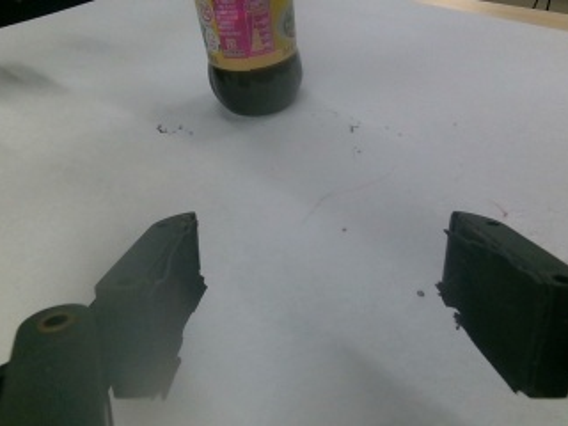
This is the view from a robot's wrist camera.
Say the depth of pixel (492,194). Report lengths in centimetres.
19.2
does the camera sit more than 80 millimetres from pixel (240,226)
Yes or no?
Yes.
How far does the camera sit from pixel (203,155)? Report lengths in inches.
9.4
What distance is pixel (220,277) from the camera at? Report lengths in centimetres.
17.2
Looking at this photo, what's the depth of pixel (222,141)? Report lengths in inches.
9.8
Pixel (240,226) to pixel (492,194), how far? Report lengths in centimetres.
12.7
